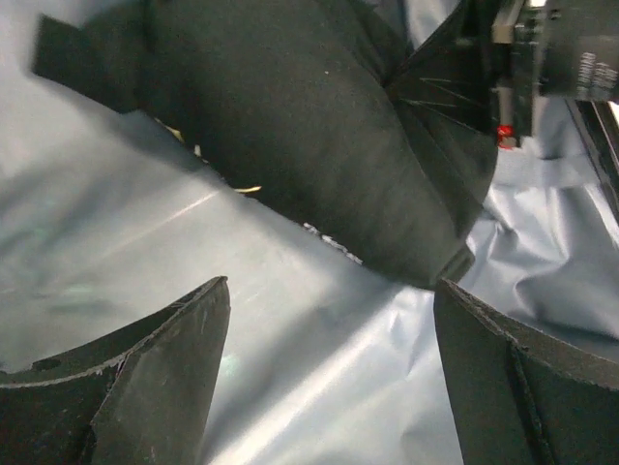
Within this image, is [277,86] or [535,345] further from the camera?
[277,86]

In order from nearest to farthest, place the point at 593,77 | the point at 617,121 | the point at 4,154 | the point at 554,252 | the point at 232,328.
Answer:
the point at 593,77 → the point at 4,154 → the point at 232,328 → the point at 617,121 → the point at 554,252

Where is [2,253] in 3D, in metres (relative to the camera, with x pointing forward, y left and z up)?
(0.189, 0.134, -0.009)

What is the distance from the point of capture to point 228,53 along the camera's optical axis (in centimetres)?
19.0

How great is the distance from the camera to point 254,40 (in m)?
0.193

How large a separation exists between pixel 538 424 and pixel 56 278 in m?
0.202

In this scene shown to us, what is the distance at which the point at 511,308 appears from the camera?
36.0 cm

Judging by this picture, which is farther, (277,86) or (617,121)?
(617,121)

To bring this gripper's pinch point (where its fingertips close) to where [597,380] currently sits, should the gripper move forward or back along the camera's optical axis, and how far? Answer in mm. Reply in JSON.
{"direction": "back", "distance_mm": 88}

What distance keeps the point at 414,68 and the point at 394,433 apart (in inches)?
9.30

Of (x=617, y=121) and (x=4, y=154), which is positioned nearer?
(x=4, y=154)

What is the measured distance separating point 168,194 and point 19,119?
2.92 inches

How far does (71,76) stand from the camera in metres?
0.212

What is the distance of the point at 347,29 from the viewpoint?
0.265 metres

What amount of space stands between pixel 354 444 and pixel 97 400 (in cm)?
23.6

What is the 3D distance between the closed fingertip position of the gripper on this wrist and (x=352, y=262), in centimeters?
14.4

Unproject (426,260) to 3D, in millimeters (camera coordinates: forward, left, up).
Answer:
(247, -70, -16)

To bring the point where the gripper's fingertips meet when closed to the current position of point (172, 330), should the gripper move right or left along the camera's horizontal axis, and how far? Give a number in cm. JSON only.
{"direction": "left", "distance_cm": 3.9}

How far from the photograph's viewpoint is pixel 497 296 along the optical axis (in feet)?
1.158

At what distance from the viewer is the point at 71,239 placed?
0.203 meters

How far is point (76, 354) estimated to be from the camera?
0.270ft

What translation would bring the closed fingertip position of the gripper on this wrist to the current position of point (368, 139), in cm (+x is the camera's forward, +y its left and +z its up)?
(6.9, -2.4, 6.8)

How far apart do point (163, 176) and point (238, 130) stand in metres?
0.057

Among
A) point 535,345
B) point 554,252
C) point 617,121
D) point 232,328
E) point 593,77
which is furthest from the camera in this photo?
point 554,252

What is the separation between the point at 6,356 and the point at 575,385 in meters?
0.213

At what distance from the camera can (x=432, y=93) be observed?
254 mm

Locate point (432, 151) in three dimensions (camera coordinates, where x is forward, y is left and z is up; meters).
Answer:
(0.267, -0.080, 0.052)
